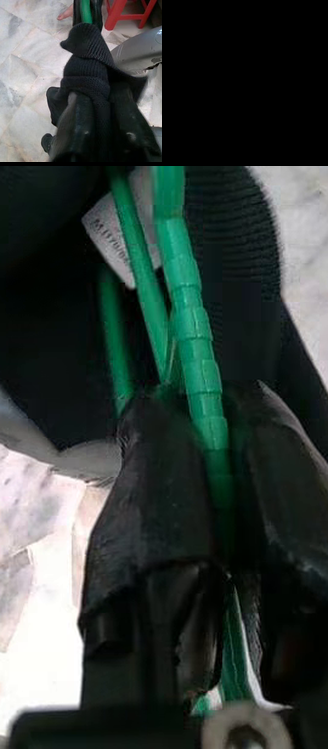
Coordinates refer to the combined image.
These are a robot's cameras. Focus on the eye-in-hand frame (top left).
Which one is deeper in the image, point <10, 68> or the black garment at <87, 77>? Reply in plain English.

My answer is point <10, 68>.

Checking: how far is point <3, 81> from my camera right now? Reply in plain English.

About 89.0 centimetres.

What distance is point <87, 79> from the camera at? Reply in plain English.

Maybe 7.2 centimetres.

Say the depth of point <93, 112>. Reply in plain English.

Roughly 6.3 centimetres.

